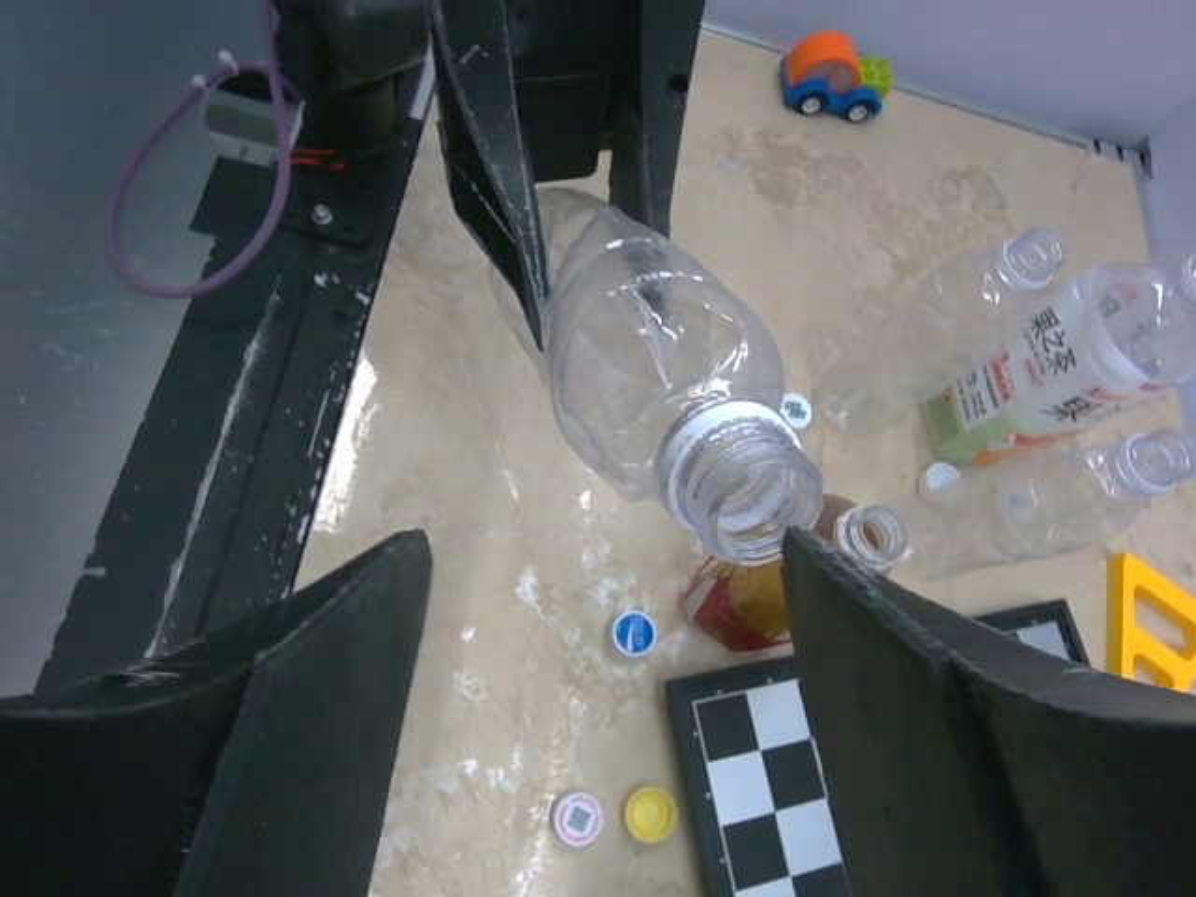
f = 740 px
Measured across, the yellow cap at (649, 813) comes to 3.2 centimetres.
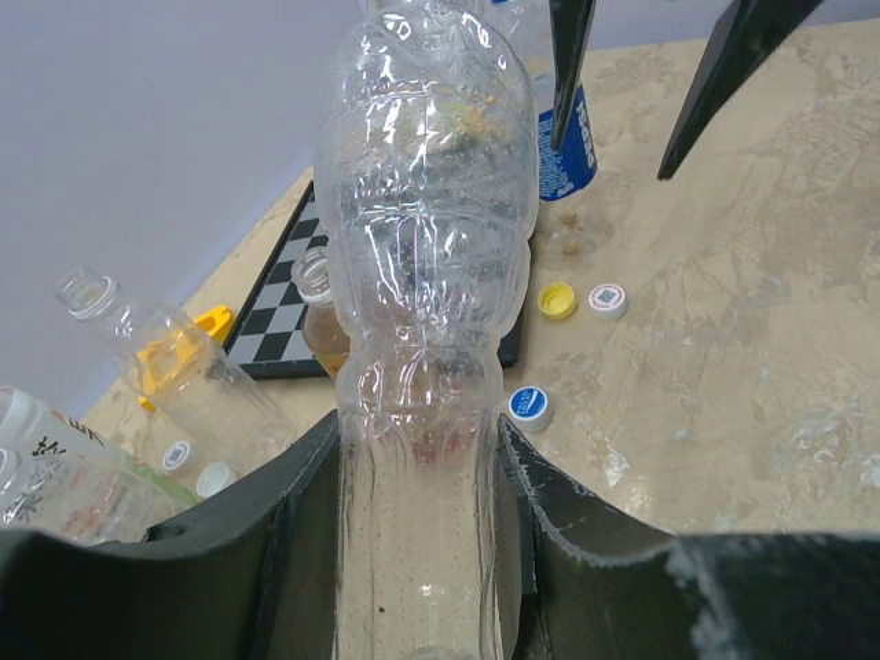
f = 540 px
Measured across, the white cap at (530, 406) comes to 3.1 centimetres.
